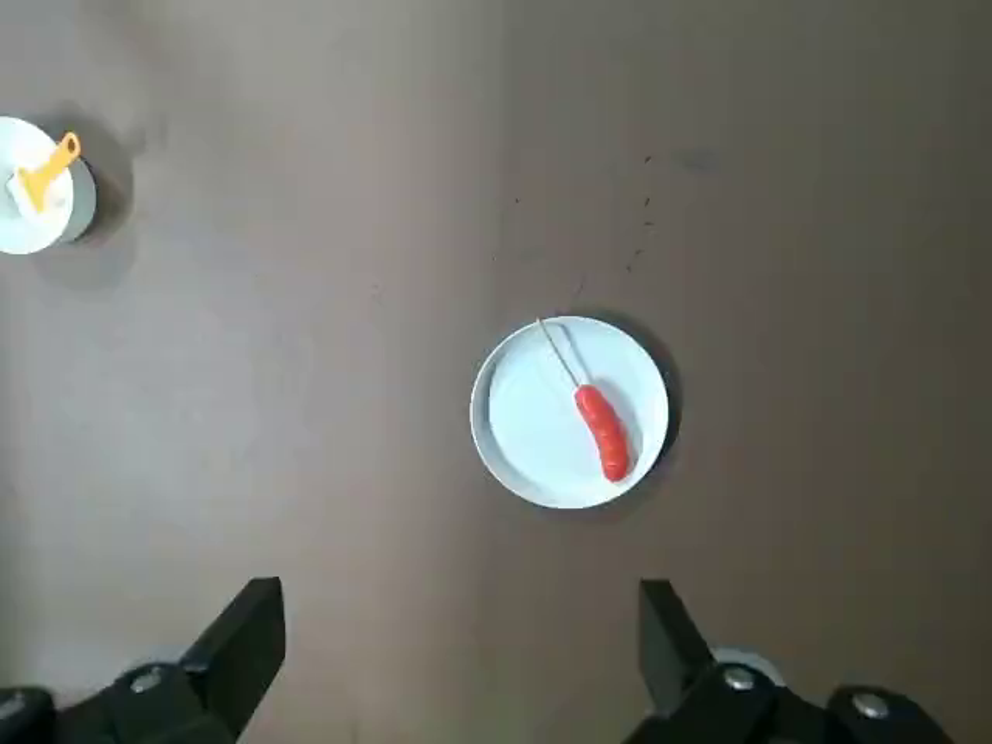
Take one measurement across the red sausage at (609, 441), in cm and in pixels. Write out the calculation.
True span ≈ 9.2 cm
Opposite edges: (587, 385), (623, 476)
Span in pixels = sqrt((623 - 587)^2 + (476 - 385)^2) = 98 px
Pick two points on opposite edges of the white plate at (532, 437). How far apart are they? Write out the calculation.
True span ≈ 18.4 cm
Opposite edges: (470, 412), (668, 412)
Span in pixels = 668 - 470 = 198 px
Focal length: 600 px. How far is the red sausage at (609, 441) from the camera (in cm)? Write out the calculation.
Depth = focal length * true span / span in pixels = 600 * 9.2 / 98 = 56.3 cm
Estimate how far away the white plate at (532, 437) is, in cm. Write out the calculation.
Depth = focal length * true span / span in pixels = 600 * 18.4 / 198 = 55.8 cm
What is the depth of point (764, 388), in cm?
55.5
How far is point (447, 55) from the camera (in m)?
0.531
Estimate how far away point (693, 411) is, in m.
0.564
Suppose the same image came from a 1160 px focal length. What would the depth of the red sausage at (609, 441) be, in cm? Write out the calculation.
Depth = focal length * true span / span in pixels = 1160 * 9.2 / 98 = 108.9 cm
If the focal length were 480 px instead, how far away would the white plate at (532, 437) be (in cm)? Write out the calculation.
Depth = focal length * true span / span in pixels = 480 * 18.4 / 198 = 44.6 cm
